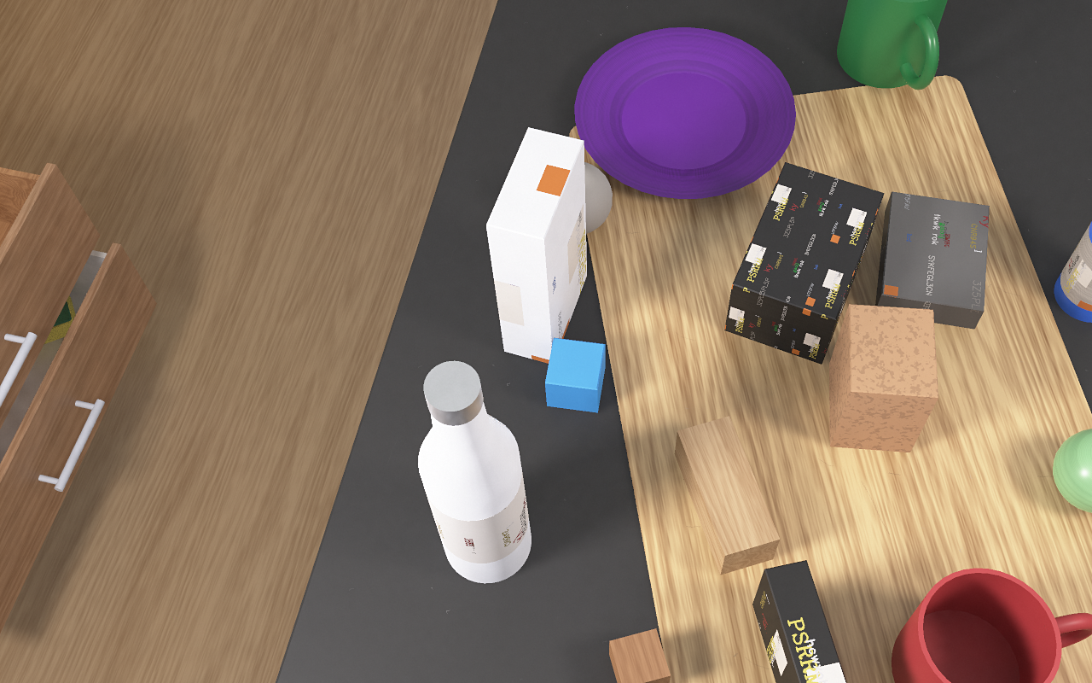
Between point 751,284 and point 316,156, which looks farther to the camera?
point 316,156

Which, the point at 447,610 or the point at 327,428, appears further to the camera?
the point at 327,428

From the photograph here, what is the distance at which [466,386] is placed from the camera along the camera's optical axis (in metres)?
0.650

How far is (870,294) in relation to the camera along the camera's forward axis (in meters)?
0.933

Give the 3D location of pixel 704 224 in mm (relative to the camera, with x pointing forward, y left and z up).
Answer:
(971, -124, 92)

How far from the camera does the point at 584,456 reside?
879mm

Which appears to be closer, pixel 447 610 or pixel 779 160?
pixel 447 610

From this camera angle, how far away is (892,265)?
91.3 centimetres

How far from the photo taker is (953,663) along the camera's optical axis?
0.791 meters

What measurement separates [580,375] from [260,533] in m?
1.051

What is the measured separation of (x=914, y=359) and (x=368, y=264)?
4.339 ft

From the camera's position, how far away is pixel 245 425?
73.92 inches

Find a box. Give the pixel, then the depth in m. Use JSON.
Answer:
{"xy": [802, 262], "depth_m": 0.872}

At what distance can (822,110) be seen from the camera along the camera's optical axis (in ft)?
3.351

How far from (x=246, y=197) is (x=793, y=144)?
4.253 ft

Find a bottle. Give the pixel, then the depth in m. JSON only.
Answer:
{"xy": [473, 478], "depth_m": 0.702}

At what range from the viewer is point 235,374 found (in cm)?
192.2

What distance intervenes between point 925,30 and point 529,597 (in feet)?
1.714

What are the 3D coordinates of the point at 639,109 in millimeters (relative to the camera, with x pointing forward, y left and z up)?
(1024, -77, 191)
